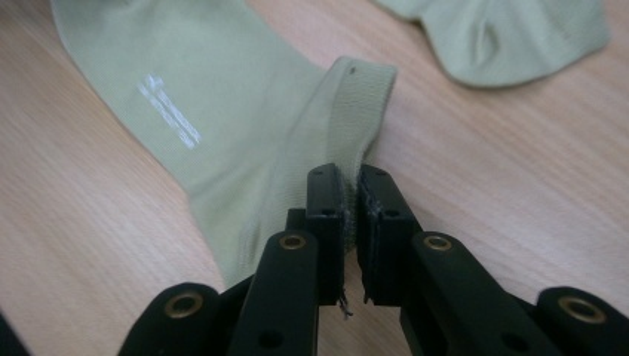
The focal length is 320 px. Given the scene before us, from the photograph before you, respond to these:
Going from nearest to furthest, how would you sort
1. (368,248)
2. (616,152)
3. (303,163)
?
(368,248) < (303,163) < (616,152)

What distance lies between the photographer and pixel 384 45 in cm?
14.6

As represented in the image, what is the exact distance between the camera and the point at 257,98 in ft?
0.456

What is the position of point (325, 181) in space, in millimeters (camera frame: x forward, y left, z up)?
(91, -3, -1)

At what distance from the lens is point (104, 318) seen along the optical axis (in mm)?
116

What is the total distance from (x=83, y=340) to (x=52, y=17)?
0.511 ft

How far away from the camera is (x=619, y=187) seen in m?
0.121

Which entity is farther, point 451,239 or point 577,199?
point 577,199

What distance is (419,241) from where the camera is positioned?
0.236 feet

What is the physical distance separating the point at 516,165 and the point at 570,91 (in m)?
0.043

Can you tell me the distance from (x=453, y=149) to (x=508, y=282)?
5.3 centimetres

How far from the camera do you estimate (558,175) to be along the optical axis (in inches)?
4.87

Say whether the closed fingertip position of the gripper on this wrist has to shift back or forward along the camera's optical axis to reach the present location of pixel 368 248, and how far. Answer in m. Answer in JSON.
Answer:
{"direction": "back", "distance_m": 0.032}

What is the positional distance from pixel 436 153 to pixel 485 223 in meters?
0.032

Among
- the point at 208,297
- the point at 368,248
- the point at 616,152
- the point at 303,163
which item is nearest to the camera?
the point at 208,297

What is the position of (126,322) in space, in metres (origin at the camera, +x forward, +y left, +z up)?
(0.115, 0.067, -0.052)

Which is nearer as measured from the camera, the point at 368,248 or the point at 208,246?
the point at 368,248

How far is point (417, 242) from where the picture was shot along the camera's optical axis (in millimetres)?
72

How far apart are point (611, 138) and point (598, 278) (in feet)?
0.184

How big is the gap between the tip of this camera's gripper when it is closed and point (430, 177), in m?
0.040

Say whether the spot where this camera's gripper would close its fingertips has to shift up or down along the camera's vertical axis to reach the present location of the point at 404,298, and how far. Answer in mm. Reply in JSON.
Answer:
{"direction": "down", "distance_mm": 22}

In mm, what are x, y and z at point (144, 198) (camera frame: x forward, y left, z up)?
(130, 68, -8)

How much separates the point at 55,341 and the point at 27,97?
0.358 ft

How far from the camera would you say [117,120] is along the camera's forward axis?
14.2 centimetres

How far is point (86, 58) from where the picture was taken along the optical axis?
15.0 centimetres

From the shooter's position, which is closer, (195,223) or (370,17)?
(195,223)

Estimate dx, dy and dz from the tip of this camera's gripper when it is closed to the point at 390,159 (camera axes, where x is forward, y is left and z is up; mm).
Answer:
(17, -22, 14)
